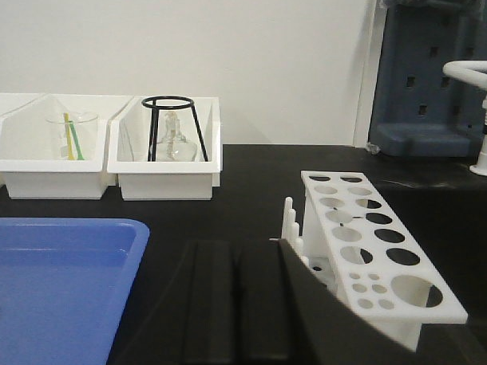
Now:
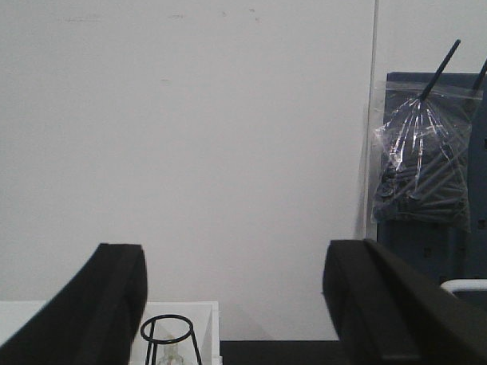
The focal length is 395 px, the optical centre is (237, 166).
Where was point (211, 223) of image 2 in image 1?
[211, 21]
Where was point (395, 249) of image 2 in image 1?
[401, 47]
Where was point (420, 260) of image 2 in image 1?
[425, 60]
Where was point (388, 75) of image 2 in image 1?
out of view
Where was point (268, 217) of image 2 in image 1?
[271, 16]
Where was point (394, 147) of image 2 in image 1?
out of view
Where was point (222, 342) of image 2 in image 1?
[223, 145]
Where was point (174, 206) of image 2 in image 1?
[171, 0]
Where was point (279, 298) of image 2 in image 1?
[279, 103]
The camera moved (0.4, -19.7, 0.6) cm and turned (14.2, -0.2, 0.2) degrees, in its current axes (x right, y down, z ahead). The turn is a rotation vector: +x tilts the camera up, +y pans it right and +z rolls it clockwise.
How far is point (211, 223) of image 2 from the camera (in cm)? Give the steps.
Same point in image 1: (211, 21)
Lens distortion: small
Corrected for the turn = (211, 21) rotated by (-14.2, 0.2, -0.2) degrees = (213, 125)
Disparity in y = 125 - 223 = -98 px
Pixels from centre = 125 - 166 = -41 px
Depth = (focal length * move down - pixels from centre * move ahead) / disparity = (395 * (-19.7) - (-41) * 0.6) / (-98) = (-7781.5 - (-24.6)) / (-98) = -7756.9 / (-98) = 79.2 cm
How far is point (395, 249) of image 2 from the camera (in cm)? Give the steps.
Same point in image 1: (401, 47)
Lens distortion: small
Corrected for the turn = (401, 47) rotated by (-14.2, 0.2, -0.2) degrees = (396, 148)
Disparity in y = 148 - 249 = -101 px
Pixels from centre = 148 - 166 = -18 px
Depth = (focal length * move down - pixels from centre * move ahead) / disparity = (395 * (-19.7) - (-18) * 0.6) / (-101) = (-7781.5 - (-10.8)) / (-101) = -7770.7 / (-101) = 76.9 cm
